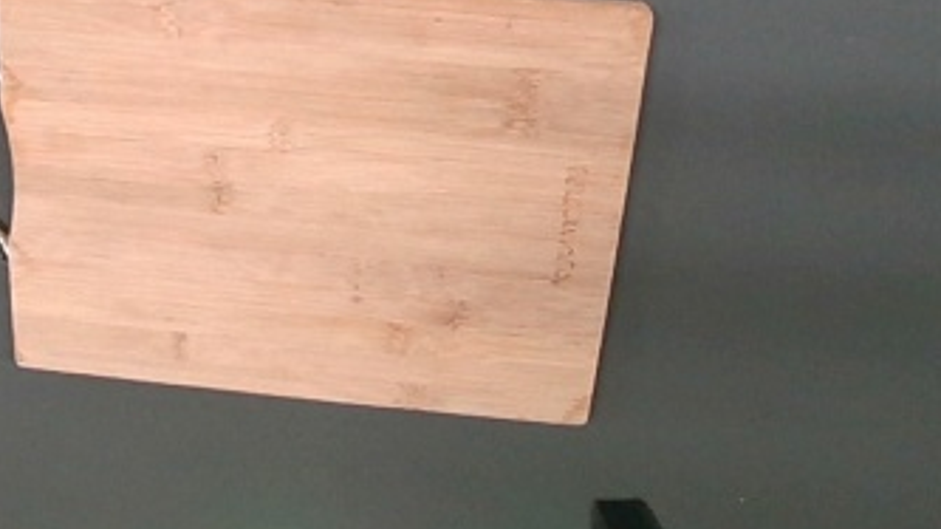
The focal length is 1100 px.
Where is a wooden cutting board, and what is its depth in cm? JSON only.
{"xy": [300, 188], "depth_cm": 57.7}
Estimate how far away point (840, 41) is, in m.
0.540
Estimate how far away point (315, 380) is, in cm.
61.8
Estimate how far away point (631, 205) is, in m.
0.578
